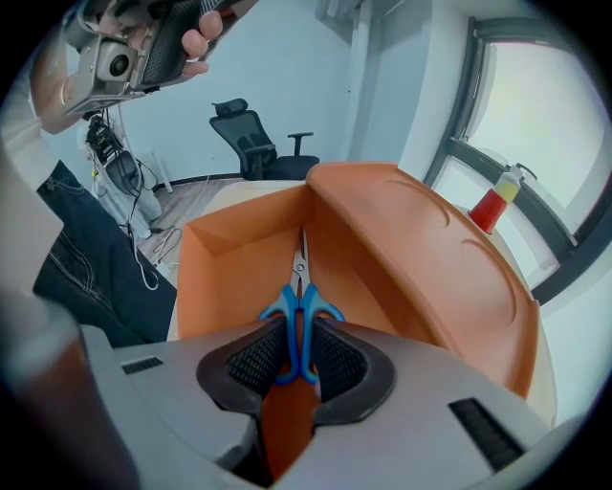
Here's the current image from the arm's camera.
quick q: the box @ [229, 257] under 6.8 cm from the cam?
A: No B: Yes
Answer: A: No
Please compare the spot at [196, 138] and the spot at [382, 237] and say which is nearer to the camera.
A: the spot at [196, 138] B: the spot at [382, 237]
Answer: B: the spot at [382, 237]
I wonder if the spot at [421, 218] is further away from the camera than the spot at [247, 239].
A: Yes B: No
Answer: B: No
